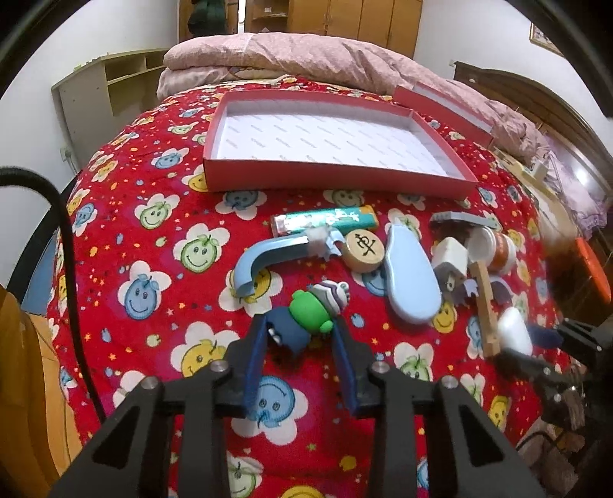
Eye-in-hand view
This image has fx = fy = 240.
> Distance from camera: which is greater, point 355,249 or point 180,310?
Point 355,249.
> Distance from camera: which is greater, point 363,101 or point 281,217?
Point 363,101.
> Distance from camera: which is greater, point 467,243 or point 238,283?
Point 467,243.
